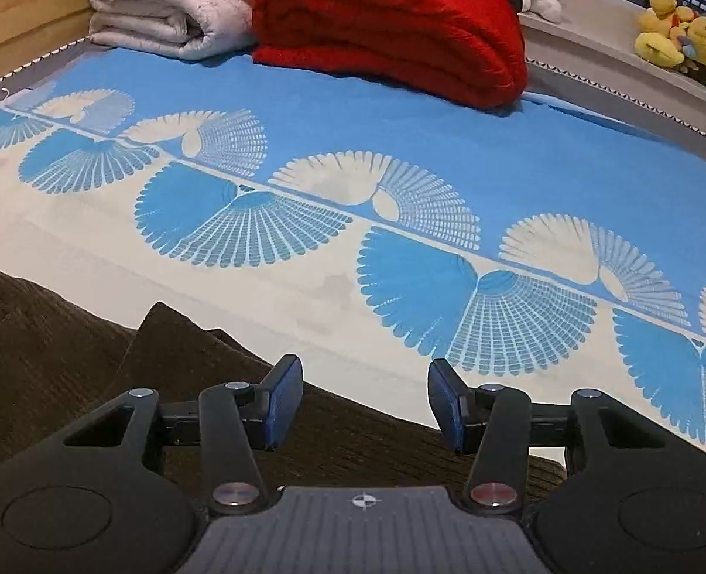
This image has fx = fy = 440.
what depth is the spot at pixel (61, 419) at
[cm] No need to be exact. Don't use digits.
twenty-seven centimetres

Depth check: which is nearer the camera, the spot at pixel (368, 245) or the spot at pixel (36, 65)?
the spot at pixel (368, 245)

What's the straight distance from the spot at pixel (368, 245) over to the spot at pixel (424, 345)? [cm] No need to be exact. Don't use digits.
fourteen centimetres

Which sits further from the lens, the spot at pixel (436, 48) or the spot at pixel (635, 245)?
the spot at pixel (436, 48)

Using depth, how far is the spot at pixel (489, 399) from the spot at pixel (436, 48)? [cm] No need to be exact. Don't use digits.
seventy-eight centimetres

